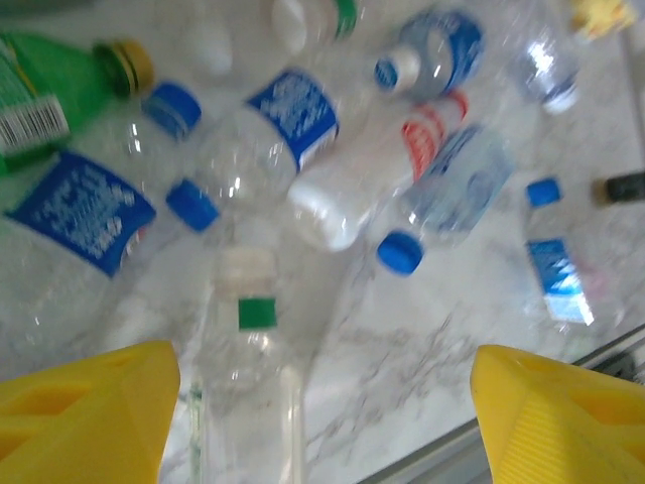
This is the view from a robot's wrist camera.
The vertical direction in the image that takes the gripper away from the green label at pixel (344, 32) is down.
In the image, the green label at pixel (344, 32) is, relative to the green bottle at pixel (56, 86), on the right.
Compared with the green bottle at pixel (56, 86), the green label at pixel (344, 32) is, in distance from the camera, farther.
